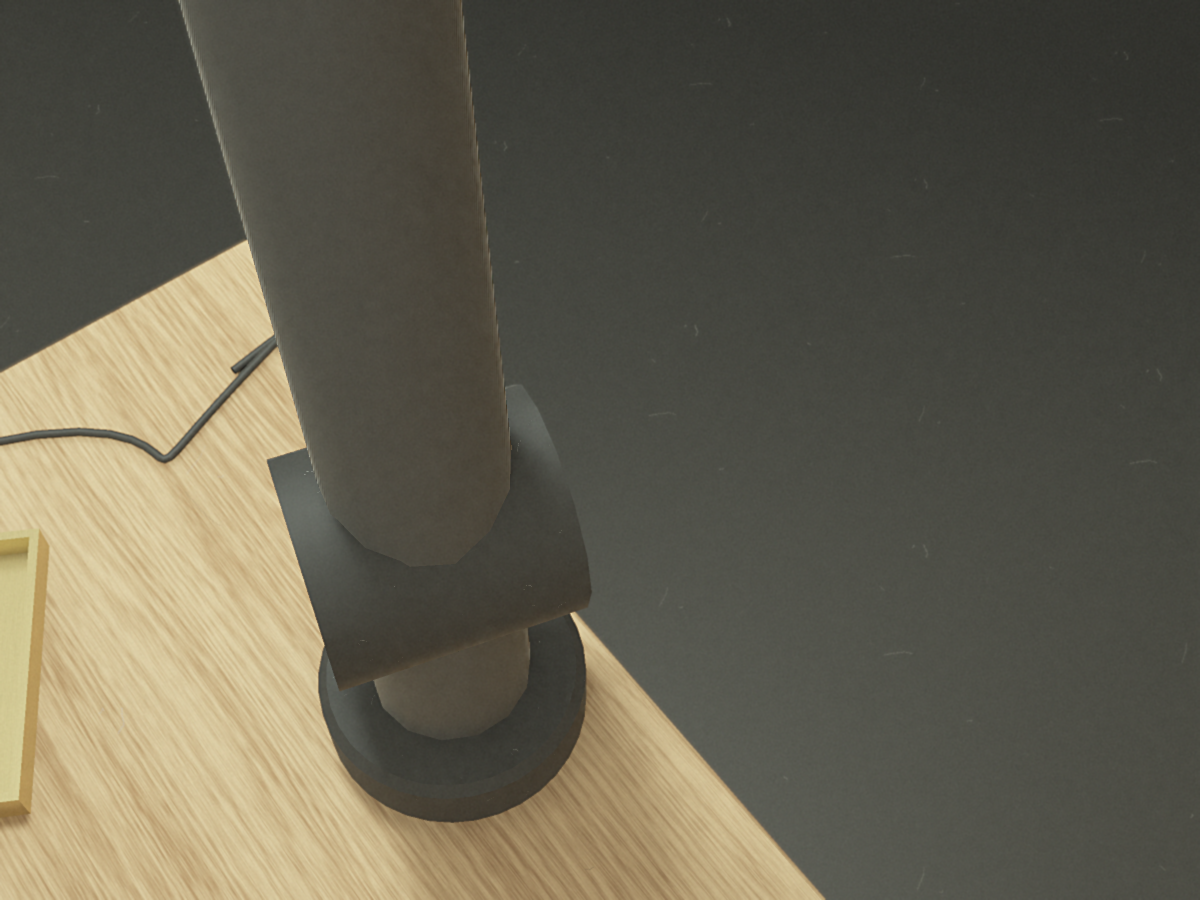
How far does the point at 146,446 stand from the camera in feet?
2.364

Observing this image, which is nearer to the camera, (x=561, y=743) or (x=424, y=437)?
(x=424, y=437)

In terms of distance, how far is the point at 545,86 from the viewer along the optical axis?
179.1cm

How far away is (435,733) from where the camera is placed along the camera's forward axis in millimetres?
603

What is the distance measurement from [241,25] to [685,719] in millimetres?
1085

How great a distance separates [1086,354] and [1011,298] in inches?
3.93

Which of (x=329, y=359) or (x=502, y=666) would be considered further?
(x=502, y=666)

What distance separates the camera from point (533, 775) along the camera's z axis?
24.00 inches

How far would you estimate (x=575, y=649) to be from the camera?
2.066 ft

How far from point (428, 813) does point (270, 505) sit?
0.574ft

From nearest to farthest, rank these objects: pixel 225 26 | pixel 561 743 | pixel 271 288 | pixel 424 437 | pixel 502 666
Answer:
1. pixel 225 26
2. pixel 271 288
3. pixel 424 437
4. pixel 502 666
5. pixel 561 743

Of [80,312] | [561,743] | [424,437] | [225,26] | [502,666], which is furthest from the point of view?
[80,312]

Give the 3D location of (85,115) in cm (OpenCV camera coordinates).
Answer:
(-59.5, -38.7, 176.1)

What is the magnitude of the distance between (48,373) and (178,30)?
47.71 inches

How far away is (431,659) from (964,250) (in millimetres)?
1249

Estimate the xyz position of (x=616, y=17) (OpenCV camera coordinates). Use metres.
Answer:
(0.020, -0.528, 1.857)

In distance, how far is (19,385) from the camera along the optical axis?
74.5 centimetres

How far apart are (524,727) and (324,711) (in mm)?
82

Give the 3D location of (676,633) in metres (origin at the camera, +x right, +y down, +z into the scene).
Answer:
(0.070, 0.168, 1.397)

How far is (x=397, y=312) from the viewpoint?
1.314 ft

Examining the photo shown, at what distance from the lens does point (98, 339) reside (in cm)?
76.1

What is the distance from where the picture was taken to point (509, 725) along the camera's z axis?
61.1cm
